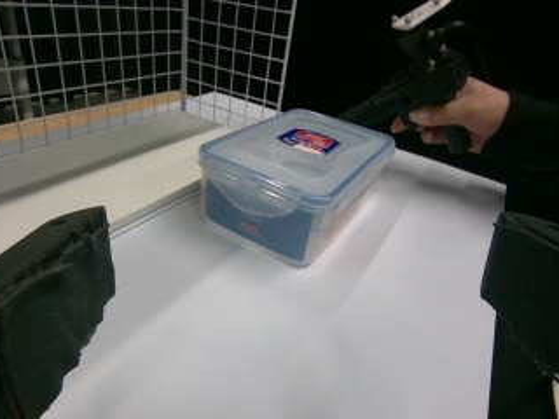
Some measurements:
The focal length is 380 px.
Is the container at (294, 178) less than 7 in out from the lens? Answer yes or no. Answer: no
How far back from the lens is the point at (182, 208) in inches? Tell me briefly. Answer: The point at (182, 208) sits 13.8 in from the camera.
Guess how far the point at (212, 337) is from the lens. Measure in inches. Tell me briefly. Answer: The depth of the point at (212, 337) is 9.1 in.
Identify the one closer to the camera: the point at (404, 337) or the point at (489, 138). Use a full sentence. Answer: Between the point at (404, 337) and the point at (489, 138), the lens is nearest to the point at (404, 337).
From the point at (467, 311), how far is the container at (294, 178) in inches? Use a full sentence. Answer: Taking depth into account, the point at (467, 311) and the container at (294, 178) are 6.5 in apart.
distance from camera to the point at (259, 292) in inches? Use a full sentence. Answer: The point at (259, 292) lies at roughly 10.7 in from the camera.
